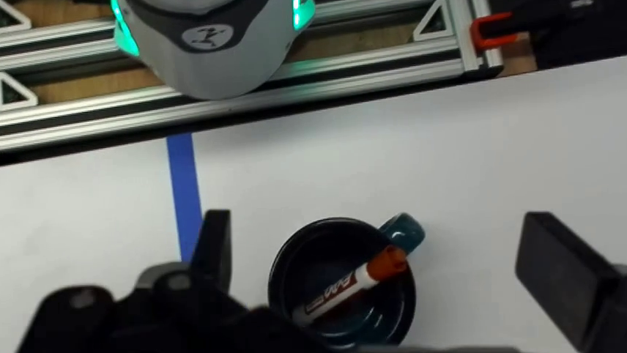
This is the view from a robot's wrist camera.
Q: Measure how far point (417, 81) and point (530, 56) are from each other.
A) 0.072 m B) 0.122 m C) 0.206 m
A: B)
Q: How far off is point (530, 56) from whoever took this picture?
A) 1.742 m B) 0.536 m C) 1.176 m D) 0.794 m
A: B)
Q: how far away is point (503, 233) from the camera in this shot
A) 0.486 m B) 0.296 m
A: A)
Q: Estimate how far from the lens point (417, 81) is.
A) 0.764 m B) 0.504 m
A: B)
